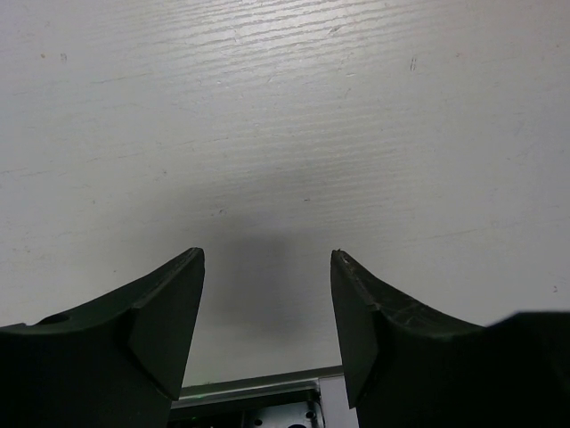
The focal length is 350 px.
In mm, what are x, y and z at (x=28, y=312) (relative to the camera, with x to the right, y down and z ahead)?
(-177, 67, 244)

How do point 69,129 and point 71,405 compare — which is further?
point 69,129

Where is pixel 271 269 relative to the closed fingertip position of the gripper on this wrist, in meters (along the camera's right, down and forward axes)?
(0.001, 0.019, 0.087)

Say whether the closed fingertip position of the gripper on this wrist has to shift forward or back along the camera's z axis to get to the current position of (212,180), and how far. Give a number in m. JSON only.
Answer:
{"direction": "forward", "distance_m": 0.068}

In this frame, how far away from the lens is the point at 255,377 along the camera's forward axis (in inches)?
10.41

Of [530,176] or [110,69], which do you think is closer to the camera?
[110,69]

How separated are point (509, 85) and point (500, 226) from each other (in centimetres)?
8.9

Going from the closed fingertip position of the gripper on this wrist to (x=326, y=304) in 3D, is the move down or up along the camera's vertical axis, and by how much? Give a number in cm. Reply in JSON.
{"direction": "down", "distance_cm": 4.4}

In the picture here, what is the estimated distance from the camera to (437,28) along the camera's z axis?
0.193 meters

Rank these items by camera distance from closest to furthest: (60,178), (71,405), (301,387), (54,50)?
1. (71,405)
2. (54,50)
3. (60,178)
4. (301,387)

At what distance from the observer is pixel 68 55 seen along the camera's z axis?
0.636 feet

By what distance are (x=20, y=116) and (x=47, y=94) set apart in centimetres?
2.2

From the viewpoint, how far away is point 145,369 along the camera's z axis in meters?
0.088

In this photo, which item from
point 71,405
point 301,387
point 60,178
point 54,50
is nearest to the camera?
point 71,405

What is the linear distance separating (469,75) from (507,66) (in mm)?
22

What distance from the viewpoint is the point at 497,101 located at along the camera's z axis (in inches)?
8.10

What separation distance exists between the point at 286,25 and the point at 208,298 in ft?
0.583

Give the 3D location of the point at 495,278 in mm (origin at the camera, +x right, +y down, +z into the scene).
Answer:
(152, 43, 242)

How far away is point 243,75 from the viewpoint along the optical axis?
0.653 feet

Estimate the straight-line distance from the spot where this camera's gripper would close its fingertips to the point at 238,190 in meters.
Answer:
0.080

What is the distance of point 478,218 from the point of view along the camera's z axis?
0.750 ft

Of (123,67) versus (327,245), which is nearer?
(123,67)

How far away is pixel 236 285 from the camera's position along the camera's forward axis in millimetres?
240

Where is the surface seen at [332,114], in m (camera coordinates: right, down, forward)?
(0.032, -0.061, 0.207)

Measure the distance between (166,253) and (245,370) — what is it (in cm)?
10.8

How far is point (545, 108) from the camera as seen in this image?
8.18 inches

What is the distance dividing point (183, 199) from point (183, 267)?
0.109 metres
